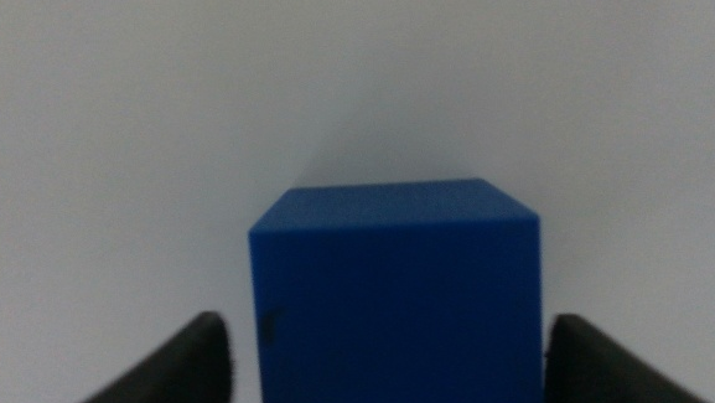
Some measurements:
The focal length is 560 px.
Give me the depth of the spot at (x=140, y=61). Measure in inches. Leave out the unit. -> 6.3
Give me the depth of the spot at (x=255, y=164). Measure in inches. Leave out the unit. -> 6.4
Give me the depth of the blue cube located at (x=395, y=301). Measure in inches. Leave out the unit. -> 4.3
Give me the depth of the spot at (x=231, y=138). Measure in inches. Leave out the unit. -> 6.4
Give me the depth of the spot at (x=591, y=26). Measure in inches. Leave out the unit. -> 6.0
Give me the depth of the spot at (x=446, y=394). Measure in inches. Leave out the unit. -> 4.3
